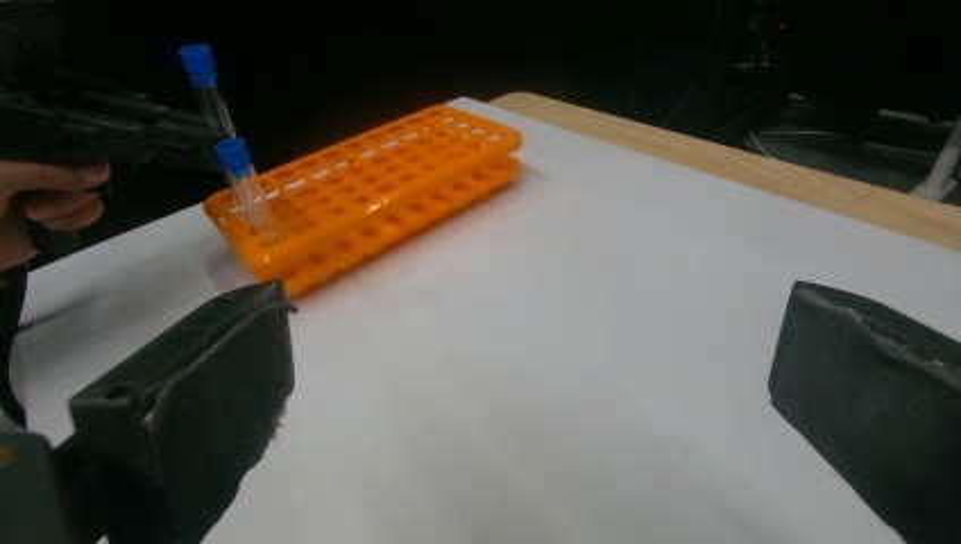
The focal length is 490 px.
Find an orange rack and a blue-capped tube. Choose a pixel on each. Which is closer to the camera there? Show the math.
Orange rack: at (372, 187), depth ≈ 37.6 cm
Blue-capped tube: at (254, 214), depth ≈ 31.6 cm
Comparison: 31.6 < 37.6
Closer to the camera: blue-capped tube
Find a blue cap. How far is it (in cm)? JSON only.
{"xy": [196, 53], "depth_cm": 26.0}
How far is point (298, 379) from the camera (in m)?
0.296
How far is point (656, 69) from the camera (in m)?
1.436
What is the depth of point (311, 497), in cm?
23.6
